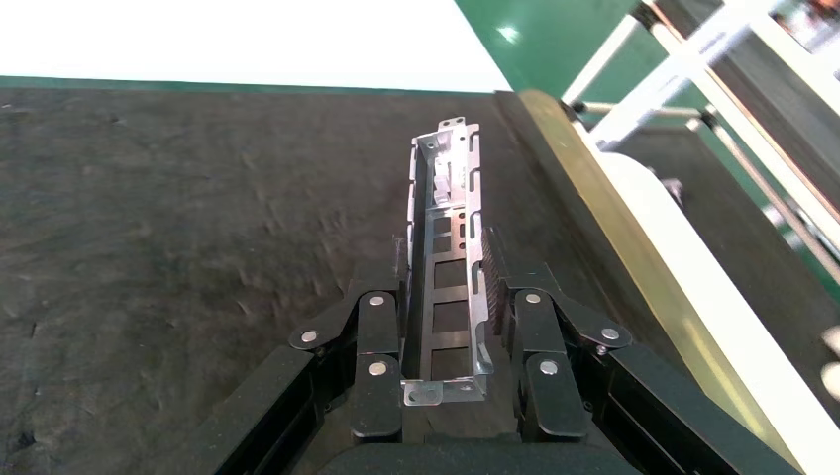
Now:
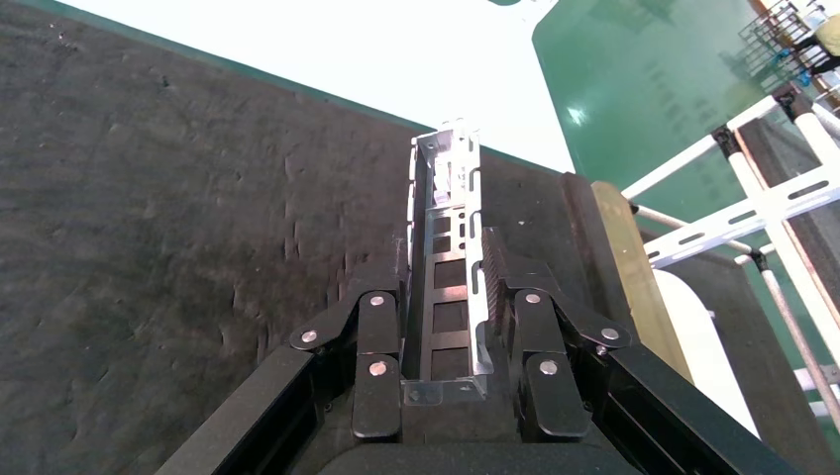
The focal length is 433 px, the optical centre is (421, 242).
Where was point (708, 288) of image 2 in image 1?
[668, 161]
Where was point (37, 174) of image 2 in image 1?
[42, 227]
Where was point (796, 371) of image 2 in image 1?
[763, 209]
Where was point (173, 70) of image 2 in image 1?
[116, 106]
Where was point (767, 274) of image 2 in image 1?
[719, 131]
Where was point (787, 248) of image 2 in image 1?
[723, 101]
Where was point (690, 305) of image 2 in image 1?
[644, 179]
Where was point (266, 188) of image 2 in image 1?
[235, 182]
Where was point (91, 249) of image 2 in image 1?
[112, 272]
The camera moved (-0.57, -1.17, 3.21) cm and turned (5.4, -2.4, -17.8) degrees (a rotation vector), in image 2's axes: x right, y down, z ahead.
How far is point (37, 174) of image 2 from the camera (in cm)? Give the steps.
In image 1: (42, 227)
Lens distortion: small
With the camera's turn undone = (42, 227) rotated by (-5.4, 2.4, 17.8) degrees = (92, 160)
Disparity in x = 92 - 37 = 55 px
Pixels from centre = 92 - 421 = -329 px
Depth = (focal length × move right - pixels from centre × move ahead) / disparity = (433 × (-0.57) - (-329) × 3.21) / 55 = (-246.81 - (-1056.09)) / 55 = 809.28 / 55 = 14.7 cm
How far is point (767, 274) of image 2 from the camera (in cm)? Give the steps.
In image 1: (719, 131)
Lens distortion: small
With the camera's turn undone = (719, 131) rotated by (-5.4, 2.4, 17.8) degrees = (757, 271)
Disparity in x = 757 - 767 = -10 px
Pixels from centre = 757 - 421 = 336 px
Depth = (focal length × move right - pixels from centre × move ahead) / disparity = (433 × (-0.57) - 336 × 3.21) / (-10) = (-246.81 - 1078.56) / (-10) = -1325.37 / (-10) = 132.5 cm
